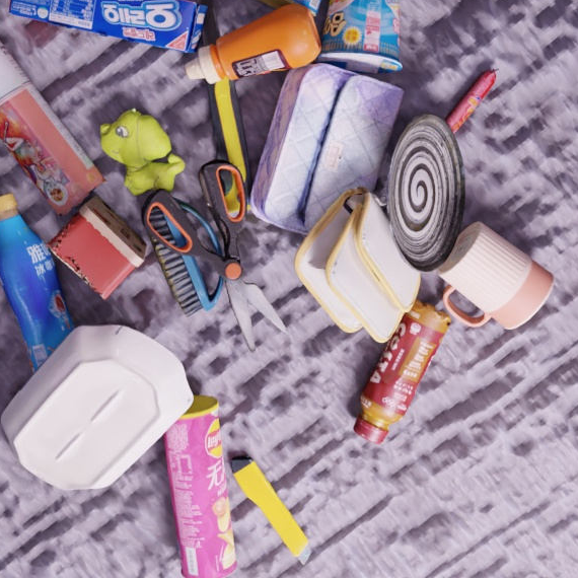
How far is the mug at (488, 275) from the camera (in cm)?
109.0
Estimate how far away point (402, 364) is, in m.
1.078
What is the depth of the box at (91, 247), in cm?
101.4
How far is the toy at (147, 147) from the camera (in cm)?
107.0
